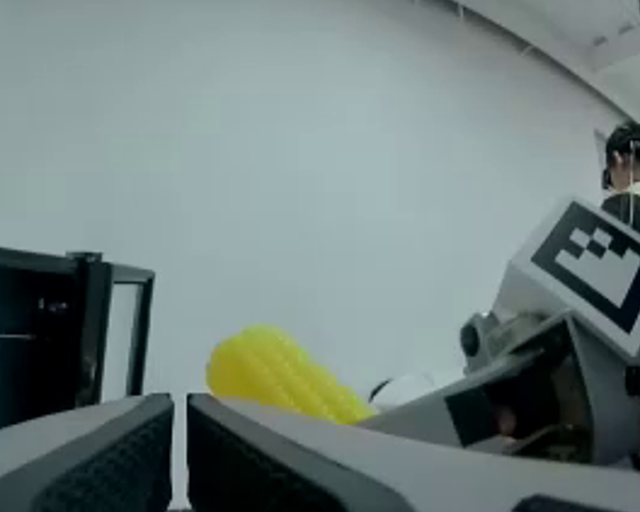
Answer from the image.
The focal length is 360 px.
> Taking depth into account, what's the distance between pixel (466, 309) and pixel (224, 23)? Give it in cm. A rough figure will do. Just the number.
180
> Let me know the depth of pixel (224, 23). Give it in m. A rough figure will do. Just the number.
1.38
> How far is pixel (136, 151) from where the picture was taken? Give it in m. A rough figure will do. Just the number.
1.19
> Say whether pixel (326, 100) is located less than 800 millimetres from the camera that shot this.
no
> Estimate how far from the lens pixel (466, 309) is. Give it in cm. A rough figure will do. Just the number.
196
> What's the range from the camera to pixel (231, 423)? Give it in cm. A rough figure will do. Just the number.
10
